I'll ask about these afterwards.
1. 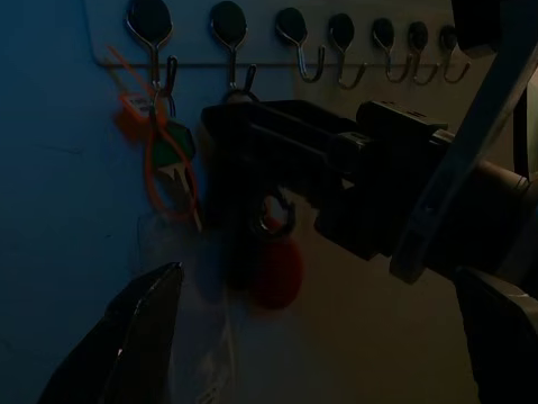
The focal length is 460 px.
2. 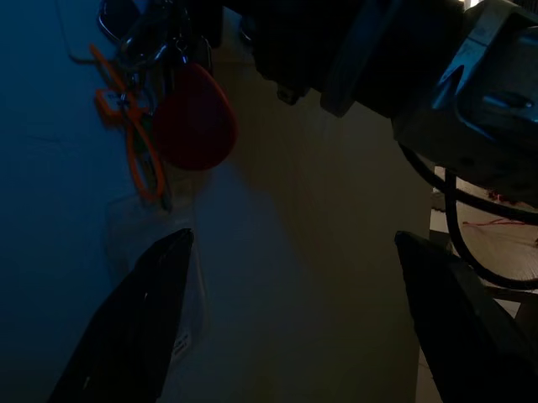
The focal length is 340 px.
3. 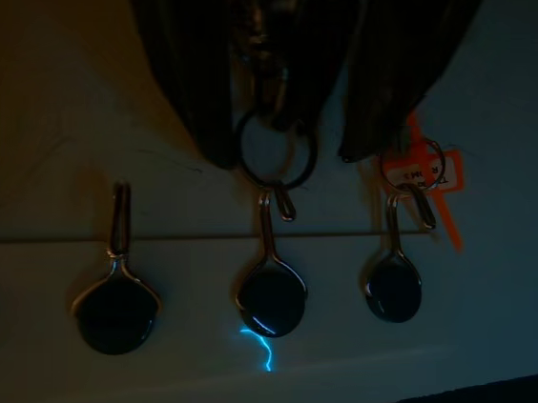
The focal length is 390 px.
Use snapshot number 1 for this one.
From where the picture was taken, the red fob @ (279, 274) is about 214mm away.
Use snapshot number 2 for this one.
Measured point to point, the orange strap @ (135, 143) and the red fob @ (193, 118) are 31mm apart.
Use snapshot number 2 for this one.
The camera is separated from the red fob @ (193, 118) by 151mm.
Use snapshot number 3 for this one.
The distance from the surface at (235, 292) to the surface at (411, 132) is 74mm.
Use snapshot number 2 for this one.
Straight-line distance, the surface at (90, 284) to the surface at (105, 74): 92mm.
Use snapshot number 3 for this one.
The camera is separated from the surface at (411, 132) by 124mm.
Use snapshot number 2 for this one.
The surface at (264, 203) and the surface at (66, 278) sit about 120mm from each other.
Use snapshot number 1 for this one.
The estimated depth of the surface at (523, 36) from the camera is 110mm.
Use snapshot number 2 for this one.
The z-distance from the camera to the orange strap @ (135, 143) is 157mm.
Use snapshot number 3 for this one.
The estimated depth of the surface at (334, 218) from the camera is 111mm.
